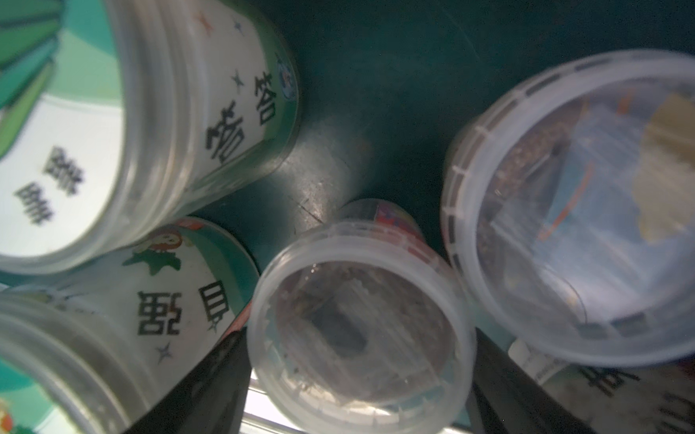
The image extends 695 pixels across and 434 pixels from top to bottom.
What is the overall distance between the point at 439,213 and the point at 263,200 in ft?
0.30

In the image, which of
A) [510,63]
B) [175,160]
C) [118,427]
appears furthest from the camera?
[510,63]

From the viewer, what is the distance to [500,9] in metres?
0.10

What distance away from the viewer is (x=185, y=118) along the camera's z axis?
2.40 inches

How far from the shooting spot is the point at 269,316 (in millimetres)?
86

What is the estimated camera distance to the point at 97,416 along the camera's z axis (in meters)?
0.08

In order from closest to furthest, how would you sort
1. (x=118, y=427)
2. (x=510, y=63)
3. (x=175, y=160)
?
(x=175, y=160) < (x=118, y=427) < (x=510, y=63)

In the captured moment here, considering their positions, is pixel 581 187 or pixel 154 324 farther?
pixel 154 324

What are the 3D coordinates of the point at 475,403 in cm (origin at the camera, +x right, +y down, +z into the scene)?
(4.0, 5.3, 8.6)

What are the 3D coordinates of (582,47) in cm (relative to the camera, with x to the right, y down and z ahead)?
(9.7, -6.5, 10.4)

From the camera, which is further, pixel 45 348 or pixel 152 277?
pixel 152 277

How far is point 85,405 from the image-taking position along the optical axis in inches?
3.11

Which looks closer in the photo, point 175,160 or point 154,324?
point 175,160

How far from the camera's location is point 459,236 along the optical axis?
69mm

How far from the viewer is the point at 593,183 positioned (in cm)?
6.4

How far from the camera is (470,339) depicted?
3.05 inches

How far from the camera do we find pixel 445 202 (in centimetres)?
7.3

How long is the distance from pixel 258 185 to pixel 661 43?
0.608ft

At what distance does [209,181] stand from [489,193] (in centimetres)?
8.1

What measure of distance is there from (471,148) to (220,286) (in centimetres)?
12.2

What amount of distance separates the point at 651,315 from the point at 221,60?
0.13 m

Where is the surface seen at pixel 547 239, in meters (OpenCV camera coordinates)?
(0.052, 0.005, 0.070)

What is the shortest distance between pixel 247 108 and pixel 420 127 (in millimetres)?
77
